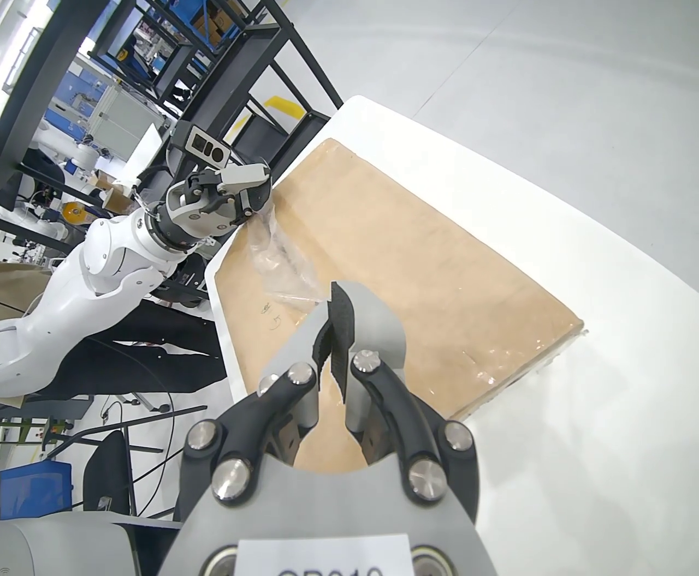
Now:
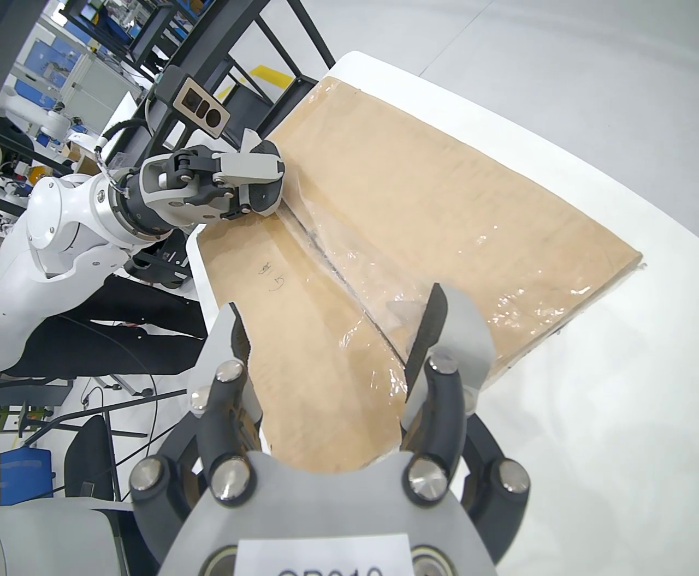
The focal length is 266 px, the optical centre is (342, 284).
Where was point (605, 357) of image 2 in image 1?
[587, 394]
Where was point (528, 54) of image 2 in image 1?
[531, 79]
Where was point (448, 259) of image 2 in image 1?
[421, 316]
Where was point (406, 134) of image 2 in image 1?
[391, 197]
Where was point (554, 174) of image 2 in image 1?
[540, 216]
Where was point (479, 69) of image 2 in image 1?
[483, 95]
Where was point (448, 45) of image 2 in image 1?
[452, 73]
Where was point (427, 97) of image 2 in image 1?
[423, 140]
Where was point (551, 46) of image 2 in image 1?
[554, 70]
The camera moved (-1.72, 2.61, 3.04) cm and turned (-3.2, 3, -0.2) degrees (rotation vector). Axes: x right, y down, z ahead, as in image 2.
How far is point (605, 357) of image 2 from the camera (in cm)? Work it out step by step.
In image 1: (587, 394)
Lens distortion: too large to triangulate
Depth by eye ≈ 21.8 cm
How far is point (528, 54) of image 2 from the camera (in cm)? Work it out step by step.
In image 1: (531, 79)
Lens distortion: too large to triangulate
Depth by eye ≈ 89.1 cm
